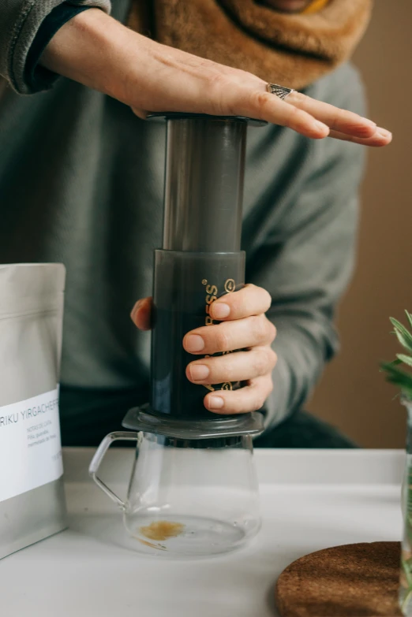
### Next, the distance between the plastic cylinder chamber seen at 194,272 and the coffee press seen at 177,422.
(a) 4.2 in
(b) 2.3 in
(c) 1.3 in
a

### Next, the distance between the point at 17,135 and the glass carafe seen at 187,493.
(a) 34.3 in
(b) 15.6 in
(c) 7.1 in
b

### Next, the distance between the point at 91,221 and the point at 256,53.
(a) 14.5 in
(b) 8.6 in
b

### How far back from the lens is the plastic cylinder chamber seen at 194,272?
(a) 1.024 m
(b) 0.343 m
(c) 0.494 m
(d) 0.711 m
d

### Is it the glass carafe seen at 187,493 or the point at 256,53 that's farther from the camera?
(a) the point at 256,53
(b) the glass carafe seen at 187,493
a

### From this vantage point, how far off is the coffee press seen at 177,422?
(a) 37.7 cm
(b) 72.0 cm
b

